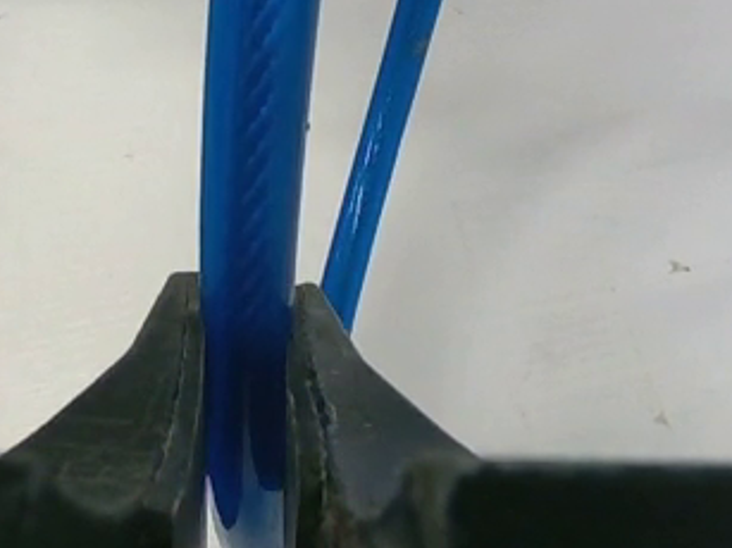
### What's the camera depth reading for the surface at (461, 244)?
37.3 centimetres

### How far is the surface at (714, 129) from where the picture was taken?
39.7 centimetres

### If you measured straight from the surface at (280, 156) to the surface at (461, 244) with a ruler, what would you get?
27.2 centimetres

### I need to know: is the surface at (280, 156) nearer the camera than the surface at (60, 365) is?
yep

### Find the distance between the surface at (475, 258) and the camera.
37.1 centimetres

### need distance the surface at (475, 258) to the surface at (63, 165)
17.7 centimetres

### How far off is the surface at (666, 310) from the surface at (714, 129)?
8.7 centimetres

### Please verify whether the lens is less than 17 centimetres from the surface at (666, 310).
nope

